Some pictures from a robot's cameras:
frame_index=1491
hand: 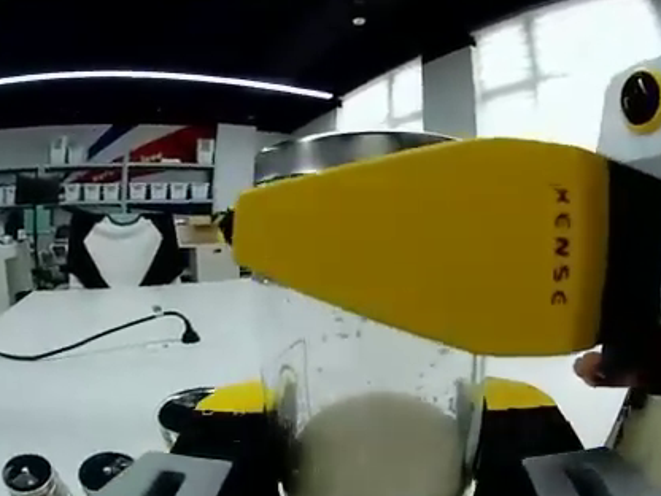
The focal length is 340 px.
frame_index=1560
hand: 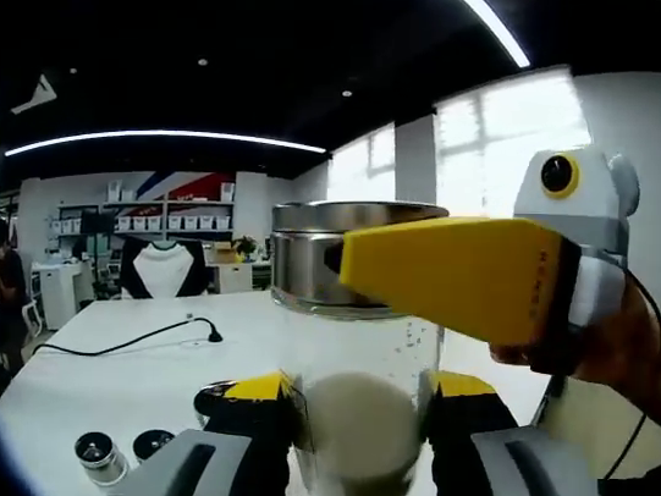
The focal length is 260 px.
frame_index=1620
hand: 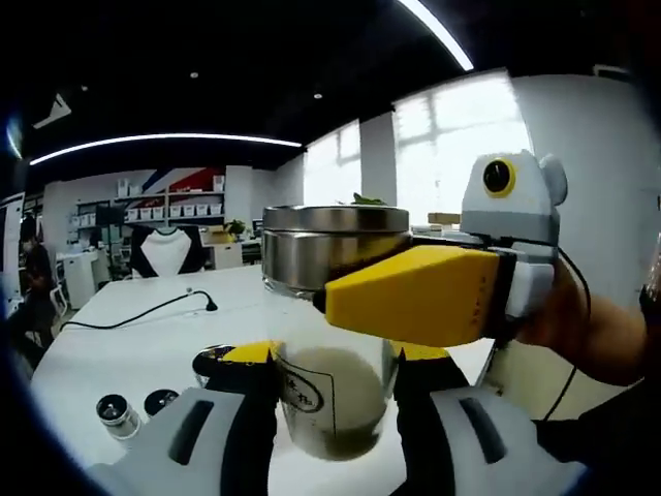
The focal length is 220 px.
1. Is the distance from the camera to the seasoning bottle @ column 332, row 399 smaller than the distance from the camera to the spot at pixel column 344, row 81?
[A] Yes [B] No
A
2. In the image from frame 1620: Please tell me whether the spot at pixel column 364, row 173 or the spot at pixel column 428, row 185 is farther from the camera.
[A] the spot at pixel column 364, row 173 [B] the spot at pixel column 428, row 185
A
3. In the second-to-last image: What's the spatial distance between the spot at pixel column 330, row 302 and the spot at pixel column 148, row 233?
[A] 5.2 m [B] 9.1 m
A
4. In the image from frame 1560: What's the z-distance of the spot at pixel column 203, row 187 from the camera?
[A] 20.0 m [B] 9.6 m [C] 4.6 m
C
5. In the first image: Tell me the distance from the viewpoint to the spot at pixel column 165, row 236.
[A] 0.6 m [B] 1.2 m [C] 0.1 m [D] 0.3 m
B
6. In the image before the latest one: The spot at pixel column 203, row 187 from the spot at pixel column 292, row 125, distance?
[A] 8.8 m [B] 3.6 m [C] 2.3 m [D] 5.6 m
C
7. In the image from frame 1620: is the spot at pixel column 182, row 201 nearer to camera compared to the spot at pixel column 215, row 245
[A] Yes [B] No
B
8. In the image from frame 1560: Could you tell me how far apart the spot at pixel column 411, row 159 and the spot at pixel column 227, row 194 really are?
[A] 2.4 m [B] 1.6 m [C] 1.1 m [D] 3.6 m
D
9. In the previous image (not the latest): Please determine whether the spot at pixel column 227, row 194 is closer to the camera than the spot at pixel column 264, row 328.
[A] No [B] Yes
A
